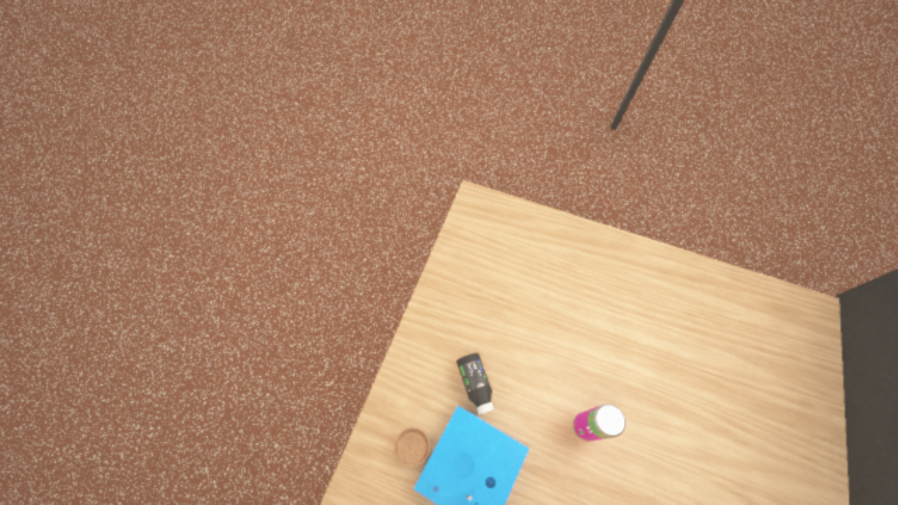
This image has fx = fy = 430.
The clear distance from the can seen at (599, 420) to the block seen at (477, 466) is 9.8 cm.
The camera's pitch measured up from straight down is 27 degrees.
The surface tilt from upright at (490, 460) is 90 degrees.
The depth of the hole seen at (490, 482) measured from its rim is 2.0 cm.
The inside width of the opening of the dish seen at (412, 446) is 6.2 cm.
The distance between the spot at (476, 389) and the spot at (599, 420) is 22.4 cm.
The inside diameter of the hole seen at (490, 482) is 1.9 cm.
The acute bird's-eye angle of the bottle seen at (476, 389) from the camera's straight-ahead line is 21 degrees.
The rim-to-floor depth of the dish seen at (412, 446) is 1.0 cm.
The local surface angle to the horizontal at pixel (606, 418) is 0 degrees.
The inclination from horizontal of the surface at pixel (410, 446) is 0 degrees.
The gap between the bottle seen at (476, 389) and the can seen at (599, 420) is 15.6 cm.
